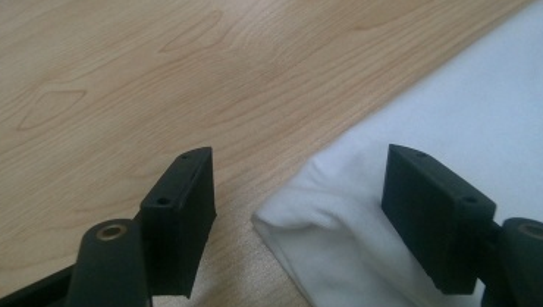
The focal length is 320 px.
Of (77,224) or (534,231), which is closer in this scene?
(534,231)

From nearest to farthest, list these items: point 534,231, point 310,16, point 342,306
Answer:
1. point 534,231
2. point 342,306
3. point 310,16

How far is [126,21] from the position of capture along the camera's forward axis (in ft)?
0.518

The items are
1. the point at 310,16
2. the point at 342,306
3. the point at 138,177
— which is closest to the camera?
the point at 342,306

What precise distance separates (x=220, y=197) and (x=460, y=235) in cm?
7.5

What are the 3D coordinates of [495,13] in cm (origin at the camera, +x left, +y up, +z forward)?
(-10.4, 6.5, 14.9)

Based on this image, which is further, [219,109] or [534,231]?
[219,109]

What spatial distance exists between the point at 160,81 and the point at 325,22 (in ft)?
0.266

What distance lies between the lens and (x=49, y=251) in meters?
0.109

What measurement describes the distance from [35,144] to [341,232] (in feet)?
0.412

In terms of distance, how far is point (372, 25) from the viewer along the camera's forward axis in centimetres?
14.9

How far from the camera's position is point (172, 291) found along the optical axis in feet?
0.231

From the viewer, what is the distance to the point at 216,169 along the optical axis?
12.0cm

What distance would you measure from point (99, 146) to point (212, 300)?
2.98 inches

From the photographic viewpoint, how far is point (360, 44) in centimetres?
14.4

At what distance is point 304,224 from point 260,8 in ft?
0.374

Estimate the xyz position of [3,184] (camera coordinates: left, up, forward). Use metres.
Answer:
(0.104, -0.012, 0.121)

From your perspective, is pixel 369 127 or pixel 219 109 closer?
pixel 369 127

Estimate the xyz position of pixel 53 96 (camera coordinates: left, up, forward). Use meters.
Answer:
(0.097, 0.026, 0.139)

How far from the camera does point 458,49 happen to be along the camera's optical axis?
0.461 feet

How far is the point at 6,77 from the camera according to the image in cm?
14.5

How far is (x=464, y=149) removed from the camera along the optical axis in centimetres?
11.9
